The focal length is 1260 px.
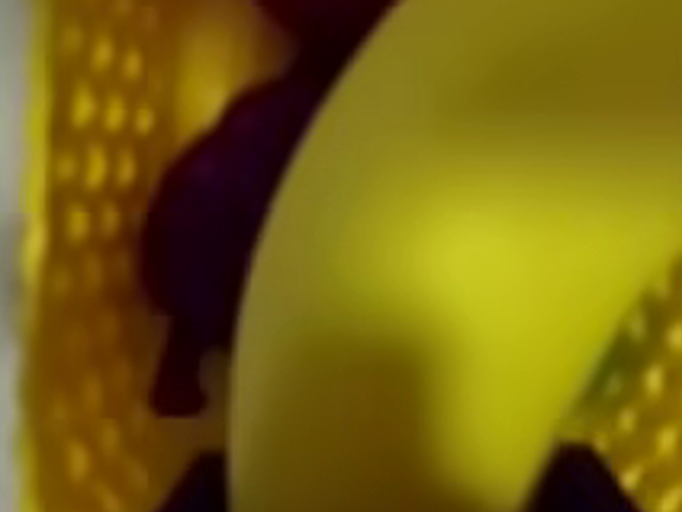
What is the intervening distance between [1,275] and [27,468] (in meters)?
0.116

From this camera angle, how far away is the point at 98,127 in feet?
1.008

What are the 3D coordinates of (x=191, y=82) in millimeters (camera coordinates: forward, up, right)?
(360, 50, -44)

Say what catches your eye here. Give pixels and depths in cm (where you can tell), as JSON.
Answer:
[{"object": "yellow basket", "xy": [85, 111], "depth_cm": 29.6}, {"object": "banana", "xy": [516, 239]}, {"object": "dark fruit", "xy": [291, 78]}]

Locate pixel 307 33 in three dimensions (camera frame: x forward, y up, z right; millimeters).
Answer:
(337, 60, -9)

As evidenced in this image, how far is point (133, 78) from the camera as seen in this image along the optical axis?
1.078ft

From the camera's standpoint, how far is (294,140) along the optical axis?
32.3cm

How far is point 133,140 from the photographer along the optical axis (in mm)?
331

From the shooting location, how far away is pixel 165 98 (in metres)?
0.352

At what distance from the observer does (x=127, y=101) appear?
32.2cm

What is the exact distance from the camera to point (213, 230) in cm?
32.1

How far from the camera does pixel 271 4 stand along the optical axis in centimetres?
33.4
